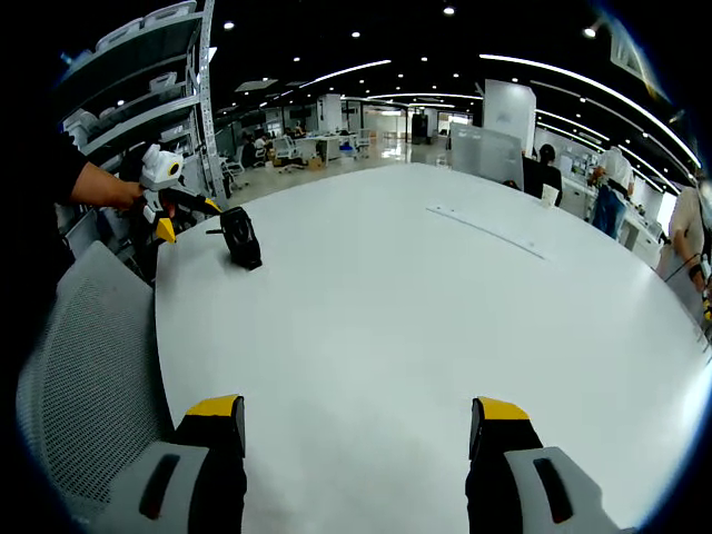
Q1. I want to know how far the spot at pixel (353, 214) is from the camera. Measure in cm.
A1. 46.9

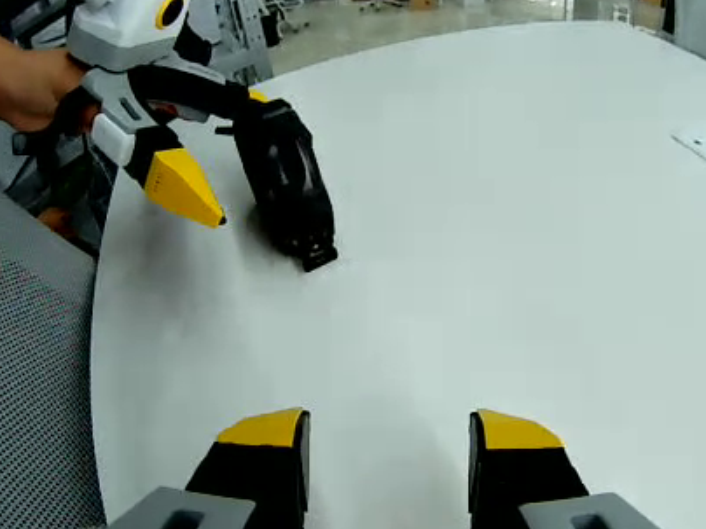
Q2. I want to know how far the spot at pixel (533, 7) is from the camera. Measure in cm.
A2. 300.0

